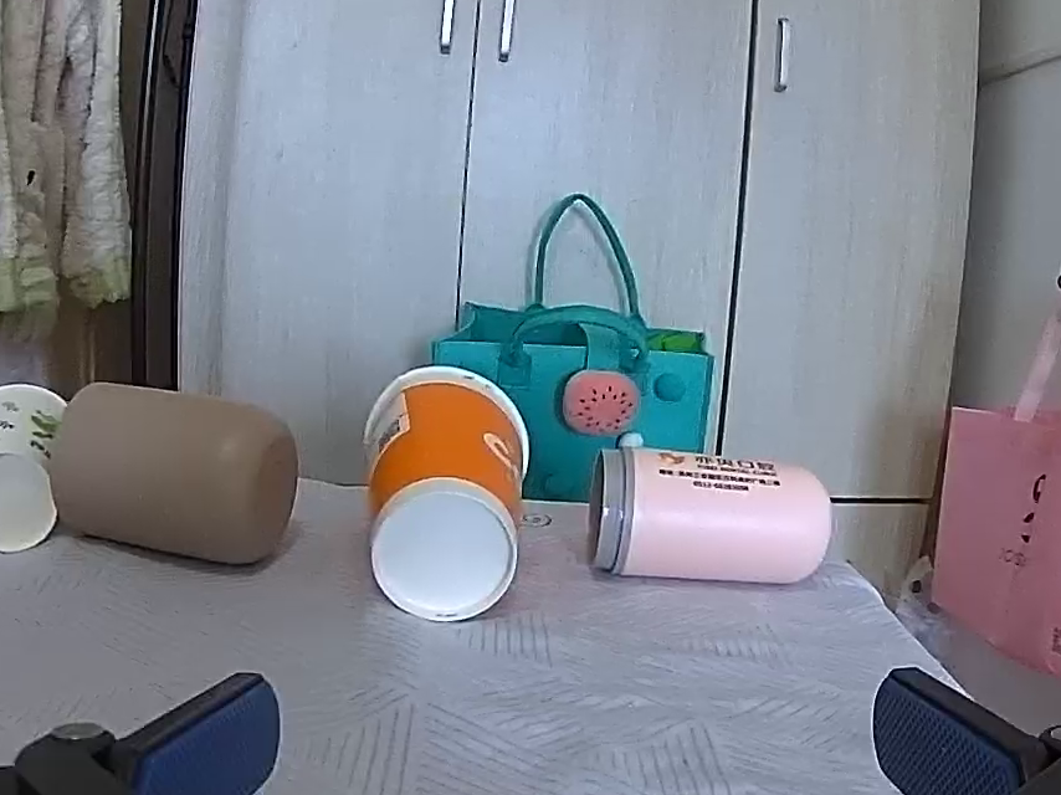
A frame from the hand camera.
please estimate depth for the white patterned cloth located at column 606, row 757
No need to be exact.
0.28 m.
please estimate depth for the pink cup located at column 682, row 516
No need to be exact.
0.42 m.
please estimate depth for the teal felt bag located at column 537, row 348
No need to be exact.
0.93 m.
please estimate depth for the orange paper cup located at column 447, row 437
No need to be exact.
0.40 m.
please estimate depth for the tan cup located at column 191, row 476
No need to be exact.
0.38 m.
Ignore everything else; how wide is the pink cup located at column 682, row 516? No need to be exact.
0.06 m.
